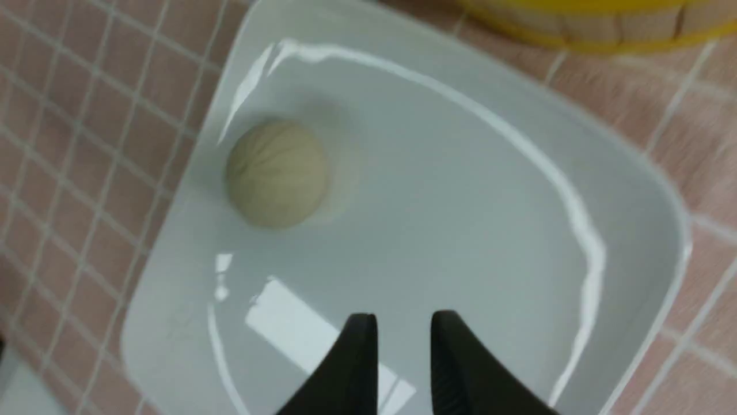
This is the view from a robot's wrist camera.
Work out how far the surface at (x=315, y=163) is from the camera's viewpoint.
26.2 centimeters.
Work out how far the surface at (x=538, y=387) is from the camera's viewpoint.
22.7 centimeters.
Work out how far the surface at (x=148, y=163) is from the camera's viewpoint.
36.0 centimeters.
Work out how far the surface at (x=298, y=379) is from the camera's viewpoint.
29.3 centimeters.
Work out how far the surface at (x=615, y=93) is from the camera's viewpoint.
21.1 centimeters.
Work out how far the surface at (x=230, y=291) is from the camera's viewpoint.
31.7 centimeters.
